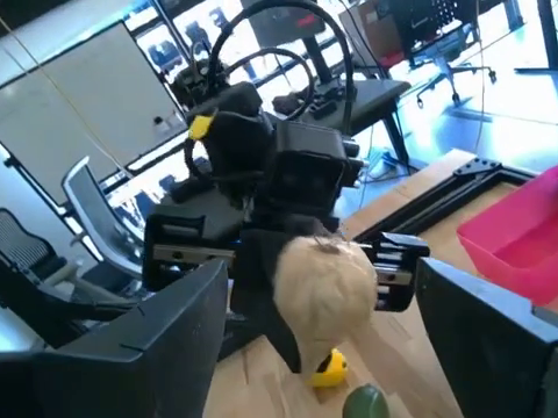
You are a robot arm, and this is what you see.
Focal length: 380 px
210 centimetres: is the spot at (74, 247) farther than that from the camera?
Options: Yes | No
Yes
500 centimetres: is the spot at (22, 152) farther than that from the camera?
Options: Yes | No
No
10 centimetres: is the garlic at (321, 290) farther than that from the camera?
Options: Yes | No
Yes
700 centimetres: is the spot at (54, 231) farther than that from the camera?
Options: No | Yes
No
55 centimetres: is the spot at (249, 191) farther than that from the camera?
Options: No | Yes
No
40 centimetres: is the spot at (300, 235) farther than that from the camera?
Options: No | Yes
No
